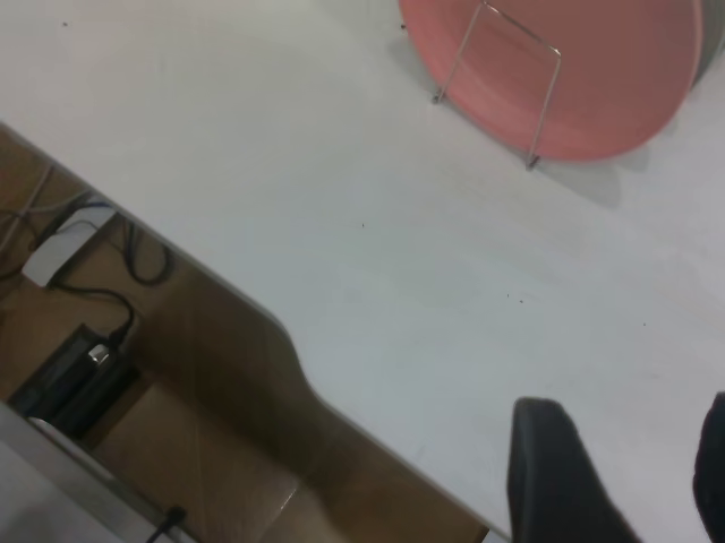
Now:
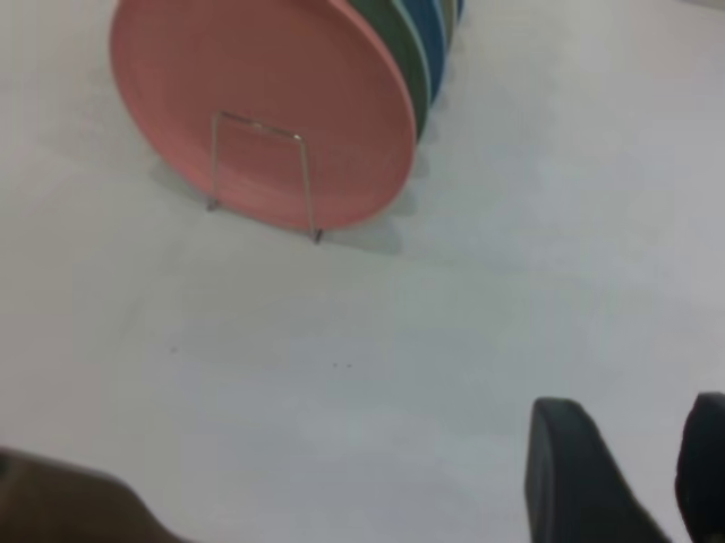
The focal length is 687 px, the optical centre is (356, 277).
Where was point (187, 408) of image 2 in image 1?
[354, 285]
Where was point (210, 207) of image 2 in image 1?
[435, 99]
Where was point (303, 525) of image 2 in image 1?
[425, 432]
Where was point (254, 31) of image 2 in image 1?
out of view
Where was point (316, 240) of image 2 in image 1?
[530, 166]
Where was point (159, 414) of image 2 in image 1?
[327, 281]
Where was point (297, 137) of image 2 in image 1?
[557, 52]
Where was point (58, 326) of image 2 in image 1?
[264, 168]
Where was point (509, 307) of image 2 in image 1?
[711, 304]
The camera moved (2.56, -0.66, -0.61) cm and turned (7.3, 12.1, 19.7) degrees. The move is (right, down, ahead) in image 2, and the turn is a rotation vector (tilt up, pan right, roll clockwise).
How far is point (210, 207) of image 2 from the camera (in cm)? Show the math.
Same point in image 1: (435, 99)
Lens distortion: small
Without the rotation = (435, 99) rotated by (-7.3, -12.1, -19.7) degrees = (243, 197)
Shift in x = 243 - 210 = 33 px
Pixels from centre = 243 - 356 = -113 px
Depth = (focal length × move right - pixels from centre × move ahead) / shift = (687 × 2.56 - (-113) × (-0.61)) / 33 = (1758.72 - 68.93) / 33 = 1689.79 / 33 = 51.2 cm
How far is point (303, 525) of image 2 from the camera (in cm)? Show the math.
Same point in image 1: (425, 432)
Lens distortion: small
Without the rotation = (425, 432) rotated by (-7.3, -12.1, -19.7) degrees = (347, 516)
Shift in x = 347 - 303 = 44 px
Pixels from centre = 347 - 356 = -9 px
Depth = (focal length × move right - pixels from centre × move ahead) / shift = (687 × 2.56 - (-9) × (-0.61)) / 44 = (1758.72 - 5.49) / 44 = 1753.23 / 44 = 39.8 cm
